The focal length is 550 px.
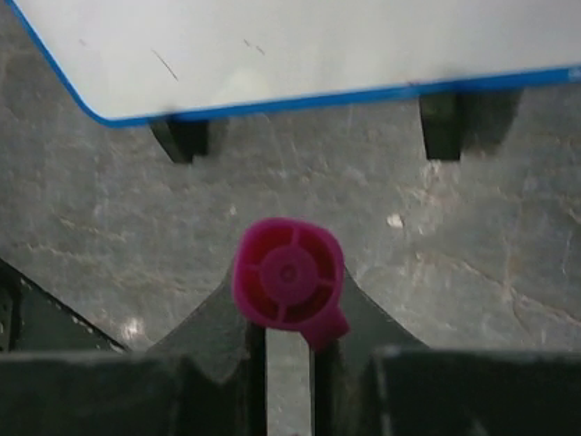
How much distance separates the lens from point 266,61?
0.766 ft

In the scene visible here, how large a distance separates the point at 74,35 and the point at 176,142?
0.254 feet

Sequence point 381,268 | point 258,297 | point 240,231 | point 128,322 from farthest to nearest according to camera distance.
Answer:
point 128,322 > point 240,231 > point 381,268 > point 258,297

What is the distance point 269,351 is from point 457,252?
0.403 feet

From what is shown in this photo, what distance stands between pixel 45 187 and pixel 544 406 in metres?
0.438

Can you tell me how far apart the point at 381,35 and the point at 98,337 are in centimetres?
30.4

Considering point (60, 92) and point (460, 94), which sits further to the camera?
point (60, 92)

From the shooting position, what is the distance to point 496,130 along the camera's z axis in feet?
0.709

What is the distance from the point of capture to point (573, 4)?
16.0 cm

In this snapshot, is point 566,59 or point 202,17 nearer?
point 566,59

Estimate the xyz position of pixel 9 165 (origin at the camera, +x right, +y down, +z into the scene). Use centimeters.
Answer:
(-23.3, -4.4, 44.9)

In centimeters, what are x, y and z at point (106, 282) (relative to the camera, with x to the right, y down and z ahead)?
(-12.9, 4.5, 38.6)

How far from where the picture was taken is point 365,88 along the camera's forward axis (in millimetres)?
219

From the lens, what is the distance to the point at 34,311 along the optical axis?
1.462 feet

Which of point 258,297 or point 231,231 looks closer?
point 258,297

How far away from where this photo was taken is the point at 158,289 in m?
0.353

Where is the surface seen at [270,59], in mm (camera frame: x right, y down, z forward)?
(-8, -68, 231)

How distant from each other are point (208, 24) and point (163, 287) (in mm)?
179

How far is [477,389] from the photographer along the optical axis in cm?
3.4

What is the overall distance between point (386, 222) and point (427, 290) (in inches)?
1.39

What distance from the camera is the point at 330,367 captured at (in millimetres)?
74

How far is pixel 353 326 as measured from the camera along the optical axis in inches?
3.52

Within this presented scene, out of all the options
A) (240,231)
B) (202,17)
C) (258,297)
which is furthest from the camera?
(240,231)
